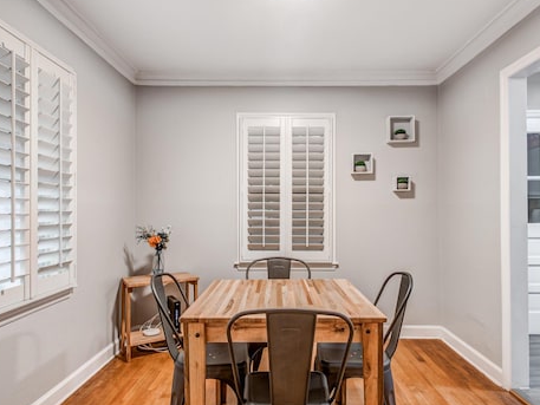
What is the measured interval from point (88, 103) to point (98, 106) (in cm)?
17

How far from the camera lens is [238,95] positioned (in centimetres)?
390

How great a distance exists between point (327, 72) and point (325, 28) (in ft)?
2.91

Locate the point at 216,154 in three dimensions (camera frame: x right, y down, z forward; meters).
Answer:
(-0.52, -0.48, 3.90)

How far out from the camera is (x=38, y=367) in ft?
7.64

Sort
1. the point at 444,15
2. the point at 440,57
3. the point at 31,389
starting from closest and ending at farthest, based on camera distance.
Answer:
the point at 31,389 < the point at 444,15 < the point at 440,57

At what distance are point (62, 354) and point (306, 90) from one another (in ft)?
9.84

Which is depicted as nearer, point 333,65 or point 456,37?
point 456,37

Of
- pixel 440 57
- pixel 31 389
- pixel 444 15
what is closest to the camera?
pixel 31 389

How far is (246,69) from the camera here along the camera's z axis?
3.65 meters

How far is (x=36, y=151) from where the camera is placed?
2.27 m

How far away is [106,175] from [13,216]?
1288 mm

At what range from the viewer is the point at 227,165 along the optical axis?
12.8 feet

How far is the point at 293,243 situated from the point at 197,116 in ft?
5.16

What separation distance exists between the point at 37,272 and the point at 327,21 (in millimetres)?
2434

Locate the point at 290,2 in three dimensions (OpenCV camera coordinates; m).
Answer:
(0.13, -1.26, 2.50)

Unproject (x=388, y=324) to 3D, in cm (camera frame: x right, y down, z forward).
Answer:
(117, 120, 380)

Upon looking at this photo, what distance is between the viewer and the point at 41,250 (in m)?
2.30

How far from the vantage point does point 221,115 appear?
391 centimetres

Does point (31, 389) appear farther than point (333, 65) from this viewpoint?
No

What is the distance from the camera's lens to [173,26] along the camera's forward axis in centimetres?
288

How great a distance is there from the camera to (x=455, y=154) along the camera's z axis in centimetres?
349

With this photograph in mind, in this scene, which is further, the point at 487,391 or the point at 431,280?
the point at 431,280
